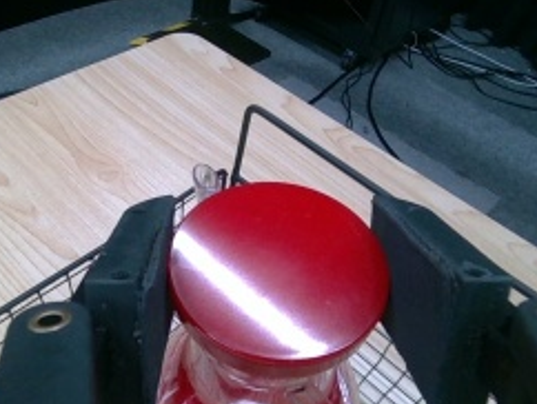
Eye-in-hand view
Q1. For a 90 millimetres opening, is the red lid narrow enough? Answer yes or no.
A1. Yes.

